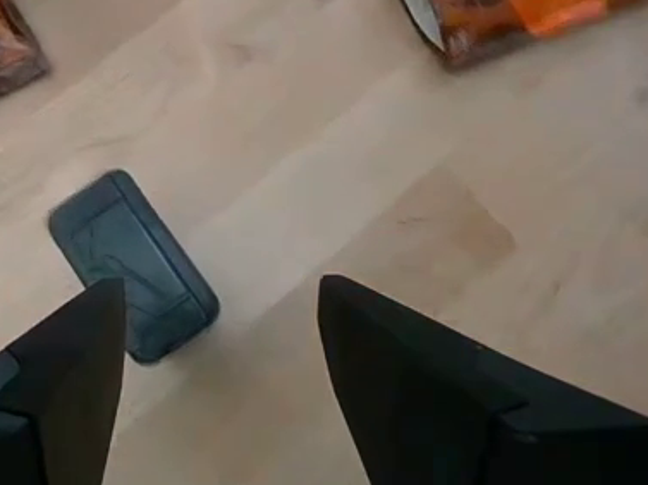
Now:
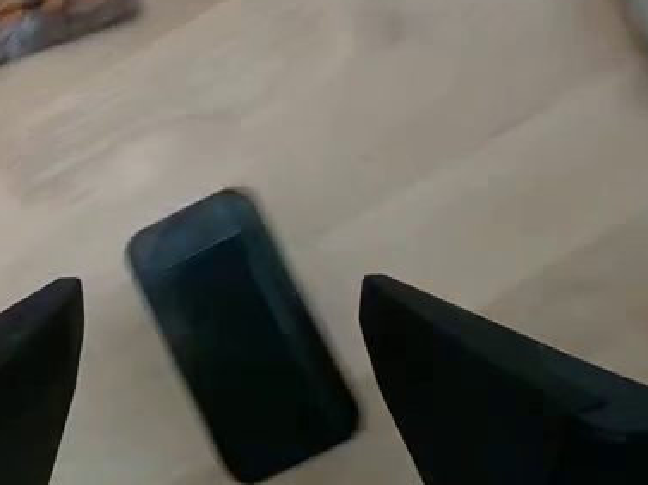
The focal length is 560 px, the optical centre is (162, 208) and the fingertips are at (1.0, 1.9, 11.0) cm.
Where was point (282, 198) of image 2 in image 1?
[182, 190]
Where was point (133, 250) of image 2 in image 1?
[51, 220]
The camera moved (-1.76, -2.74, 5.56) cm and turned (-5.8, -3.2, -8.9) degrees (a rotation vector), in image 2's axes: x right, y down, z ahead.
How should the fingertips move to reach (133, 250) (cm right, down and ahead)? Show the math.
Match in image 1: (51, 220)
Lens distortion: small
Corrected for the turn = (51, 220) rotated by (5.8, 3.2, 8.9) degrees = (87, 149)
Shift in y = 149 - 250 = -101 px
Pixels from centre = 149 - 208 = -59 px
Depth = (focal length · move down - pixels from centre · move ahead) / shift = (560 · (-2.74) - (-59) · 5.56) / (-101) = (-1534.4 - (-328.04)) / (-101) = -1206.36 / (-101) = 11.9 cm
Right of the camera = (x - centre x) · depth / focal length = (133 - 162) · 11.9 / 560 = -0.6 cm
Down from the camera = (y - centre y) · depth / focal length = (250 - 208) · 11.9 / 560 = 0.9 cm
From the fingertips = (right, down, depth) - fingertips = (-0.6, 0.9, 11.9) - (1.0, 1.9, 11.0) = (-1.6, -1.0, 0.9) cm
Between the fingers? maybe
